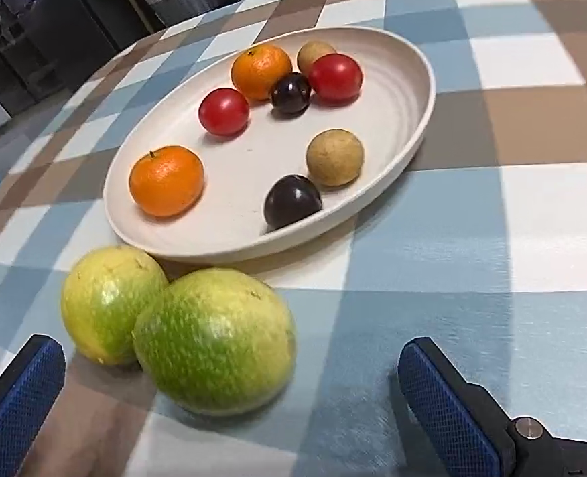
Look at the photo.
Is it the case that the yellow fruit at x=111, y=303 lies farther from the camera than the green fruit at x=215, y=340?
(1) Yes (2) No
(1) Yes
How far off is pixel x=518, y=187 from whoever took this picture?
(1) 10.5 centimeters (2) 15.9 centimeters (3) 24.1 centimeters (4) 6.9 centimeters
(2) 15.9 centimeters
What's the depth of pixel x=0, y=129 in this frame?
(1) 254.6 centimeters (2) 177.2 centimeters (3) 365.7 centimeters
(1) 254.6 centimeters
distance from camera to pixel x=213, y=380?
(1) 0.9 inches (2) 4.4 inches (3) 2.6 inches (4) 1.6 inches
(2) 4.4 inches
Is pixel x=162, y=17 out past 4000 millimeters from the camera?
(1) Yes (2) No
(2) No
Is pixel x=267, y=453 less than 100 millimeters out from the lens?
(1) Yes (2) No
(2) No
